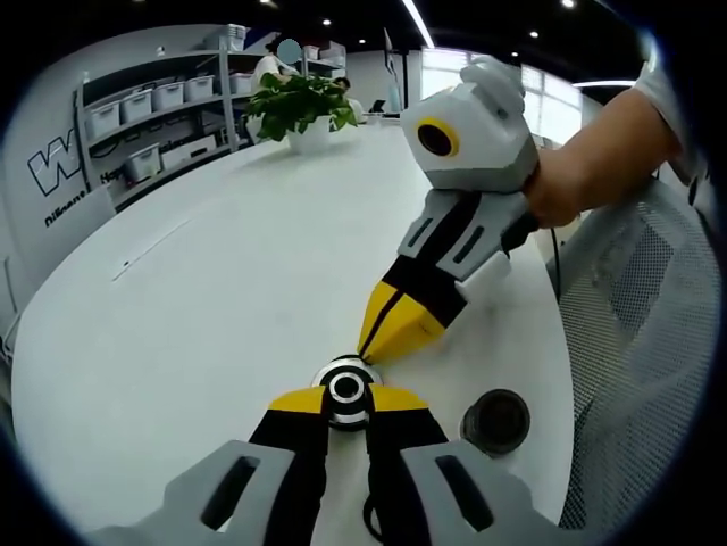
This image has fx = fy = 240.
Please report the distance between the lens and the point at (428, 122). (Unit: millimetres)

It's 103 mm away.

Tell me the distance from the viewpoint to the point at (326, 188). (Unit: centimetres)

It's about 41.6 cm away.

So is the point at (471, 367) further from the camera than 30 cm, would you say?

nope

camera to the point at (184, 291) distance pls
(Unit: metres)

I'd estimate 0.212 m.

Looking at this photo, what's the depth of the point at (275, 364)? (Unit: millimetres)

Around 155 mm.

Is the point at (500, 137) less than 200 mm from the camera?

yep

